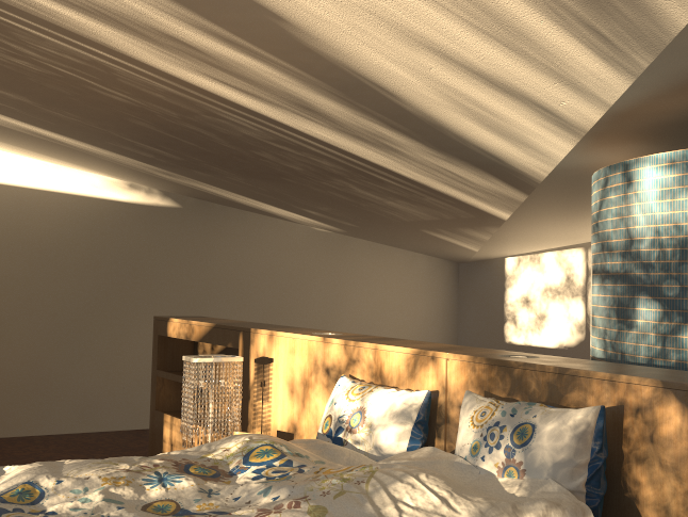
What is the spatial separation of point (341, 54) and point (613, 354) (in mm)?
1631

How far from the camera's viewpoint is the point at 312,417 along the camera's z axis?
13.4 feet

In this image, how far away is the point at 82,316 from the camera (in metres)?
7.30

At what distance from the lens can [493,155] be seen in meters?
4.73

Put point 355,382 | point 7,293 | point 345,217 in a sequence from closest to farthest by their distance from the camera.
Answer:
1. point 355,382
2. point 7,293
3. point 345,217

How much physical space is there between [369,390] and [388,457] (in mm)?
564

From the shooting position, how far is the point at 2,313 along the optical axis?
6984 millimetres

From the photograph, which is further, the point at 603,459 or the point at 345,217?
the point at 345,217

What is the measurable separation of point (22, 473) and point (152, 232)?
4.86 meters

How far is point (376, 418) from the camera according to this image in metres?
3.33

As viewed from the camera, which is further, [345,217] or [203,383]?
[345,217]

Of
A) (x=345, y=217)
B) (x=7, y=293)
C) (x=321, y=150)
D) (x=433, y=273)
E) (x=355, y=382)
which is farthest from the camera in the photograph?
(x=433, y=273)

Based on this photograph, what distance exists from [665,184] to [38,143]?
4423mm

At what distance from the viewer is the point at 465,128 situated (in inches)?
170

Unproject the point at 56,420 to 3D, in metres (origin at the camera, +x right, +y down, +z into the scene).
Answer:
(-2.18, 1.23, 7.19)

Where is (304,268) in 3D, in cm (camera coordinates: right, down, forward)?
(-35, 8, 833)

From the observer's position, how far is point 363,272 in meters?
8.66

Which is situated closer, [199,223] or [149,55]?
[149,55]

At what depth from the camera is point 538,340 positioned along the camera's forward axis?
8.28 meters

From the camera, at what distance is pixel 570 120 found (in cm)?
394

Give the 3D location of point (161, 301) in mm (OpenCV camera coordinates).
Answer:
(-1478, 343, 7632)

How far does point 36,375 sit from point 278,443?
4.51 m

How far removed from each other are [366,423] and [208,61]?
1651 millimetres
